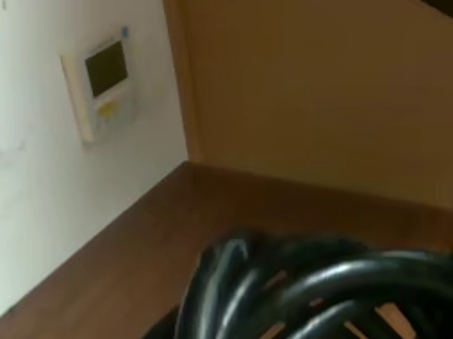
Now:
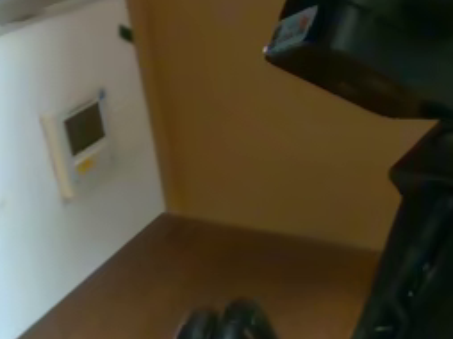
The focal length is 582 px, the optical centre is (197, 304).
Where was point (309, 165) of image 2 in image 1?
[339, 110]
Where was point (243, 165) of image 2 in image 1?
[270, 110]
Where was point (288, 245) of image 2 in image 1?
[314, 195]
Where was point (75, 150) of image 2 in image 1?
[97, 92]
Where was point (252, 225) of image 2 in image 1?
[278, 174]
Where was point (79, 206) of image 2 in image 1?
[100, 151]
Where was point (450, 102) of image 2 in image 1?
moved
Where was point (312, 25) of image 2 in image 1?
moved
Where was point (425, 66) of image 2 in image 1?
moved
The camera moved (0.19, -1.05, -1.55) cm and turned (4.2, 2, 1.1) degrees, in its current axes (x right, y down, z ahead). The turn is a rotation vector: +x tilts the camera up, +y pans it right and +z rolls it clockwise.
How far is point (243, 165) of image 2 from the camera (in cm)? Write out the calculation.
Match in image 1: (270, 110)
Lens distortion: small
Corrected for the turn = (270, 110) rotated by (-4.2, -2, -1.1) degrees = (245, 156)
Shift in y = 156 - 165 = -9 px, too small to triangulate
Depth ~ 92.2 cm
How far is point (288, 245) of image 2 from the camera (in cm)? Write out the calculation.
Match in image 1: (314, 195)
Lens distortion: small
Corrected for the turn = (314, 195) rotated by (-4.2, -2, -1.1) degrees = (290, 237)
Shift in y = 237 - 245 = -8 px, too small to triangulate
Depth ~ 92.3 cm
